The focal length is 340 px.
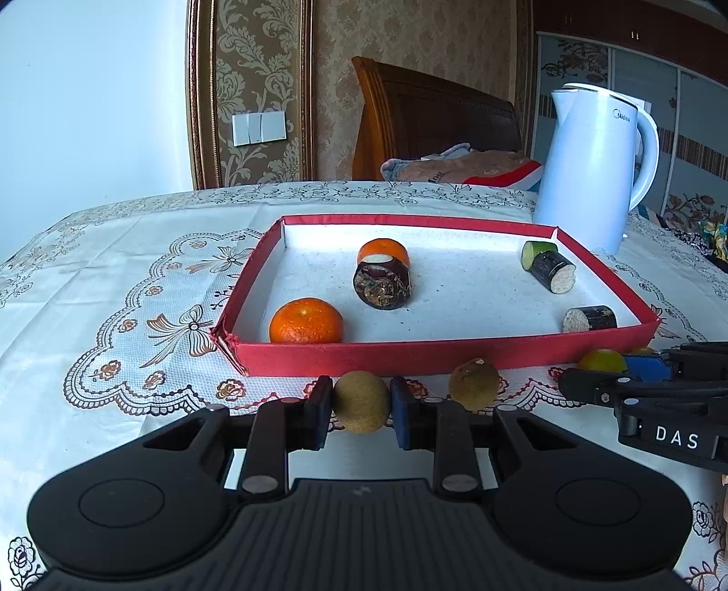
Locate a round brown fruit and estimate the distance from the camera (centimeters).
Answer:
(361,400), 13.4 centimeters

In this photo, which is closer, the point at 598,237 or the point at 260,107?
the point at 598,237

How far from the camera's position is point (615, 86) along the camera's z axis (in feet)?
6.99

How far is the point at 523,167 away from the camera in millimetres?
1536

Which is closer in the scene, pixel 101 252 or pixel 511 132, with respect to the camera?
pixel 101 252

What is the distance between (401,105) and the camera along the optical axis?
3.813 feet

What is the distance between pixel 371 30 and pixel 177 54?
0.81 meters

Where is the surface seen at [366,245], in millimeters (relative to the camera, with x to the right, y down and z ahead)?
(5, -46, 275)

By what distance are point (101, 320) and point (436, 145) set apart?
1.48 meters

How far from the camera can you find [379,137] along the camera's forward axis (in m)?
1.11

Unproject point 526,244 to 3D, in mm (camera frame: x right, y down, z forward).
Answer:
(167, -58, 312)

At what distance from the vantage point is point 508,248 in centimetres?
35.2

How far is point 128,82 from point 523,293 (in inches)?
36.57

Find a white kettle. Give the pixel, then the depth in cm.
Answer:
(592, 168), 34.8 cm

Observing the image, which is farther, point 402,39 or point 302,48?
point 402,39

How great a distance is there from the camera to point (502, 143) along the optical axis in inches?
80.13

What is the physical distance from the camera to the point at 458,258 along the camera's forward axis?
33.3 cm

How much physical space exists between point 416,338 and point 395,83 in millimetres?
1255

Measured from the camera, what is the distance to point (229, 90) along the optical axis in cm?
72.4

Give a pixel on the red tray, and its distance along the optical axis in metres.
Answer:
(410, 356), 0.185 metres
